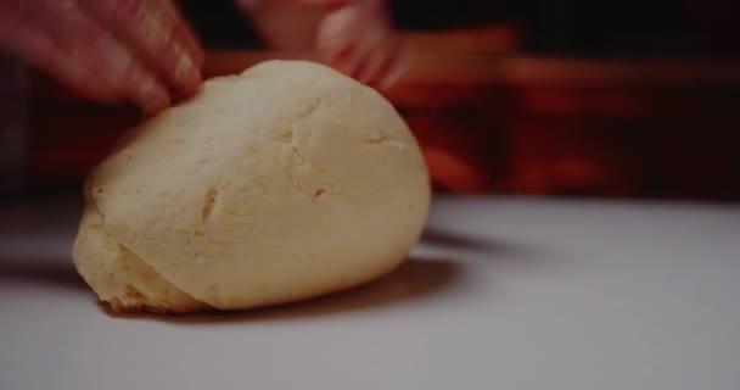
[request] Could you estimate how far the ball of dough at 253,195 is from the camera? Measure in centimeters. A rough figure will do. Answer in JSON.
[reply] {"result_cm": 71}
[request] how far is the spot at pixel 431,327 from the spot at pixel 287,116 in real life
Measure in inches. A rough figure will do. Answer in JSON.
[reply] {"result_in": 5}
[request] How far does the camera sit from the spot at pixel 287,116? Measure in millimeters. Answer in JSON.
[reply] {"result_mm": 734}
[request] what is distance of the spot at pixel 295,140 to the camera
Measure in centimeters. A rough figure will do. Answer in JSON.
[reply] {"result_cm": 73}
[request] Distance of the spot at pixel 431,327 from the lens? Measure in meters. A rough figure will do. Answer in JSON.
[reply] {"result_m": 0.71}
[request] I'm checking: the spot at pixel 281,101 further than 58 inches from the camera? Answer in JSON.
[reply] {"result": false}
